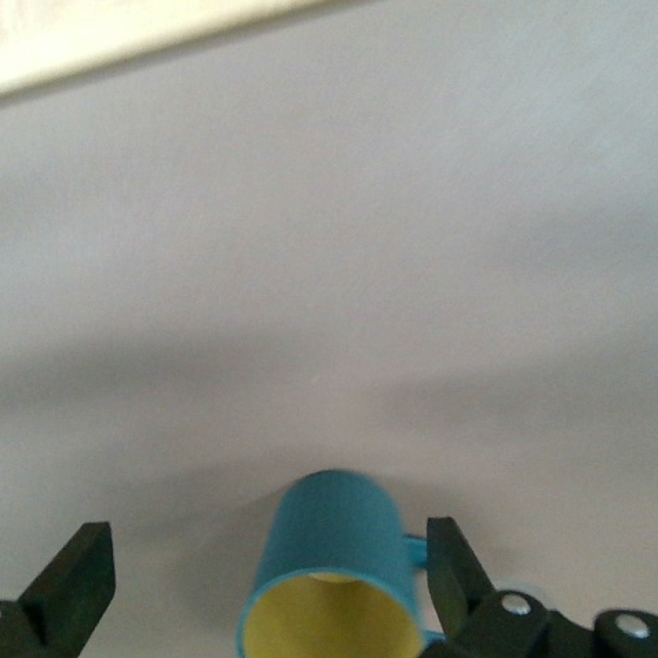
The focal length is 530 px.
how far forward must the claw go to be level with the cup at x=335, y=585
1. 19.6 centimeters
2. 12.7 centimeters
2. 12.7 centimeters
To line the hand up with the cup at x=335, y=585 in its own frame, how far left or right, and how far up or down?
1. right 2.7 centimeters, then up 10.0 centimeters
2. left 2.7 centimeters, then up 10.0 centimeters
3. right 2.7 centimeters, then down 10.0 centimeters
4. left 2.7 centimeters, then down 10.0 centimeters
3. right 2.7 centimeters, then down 10.0 centimeters
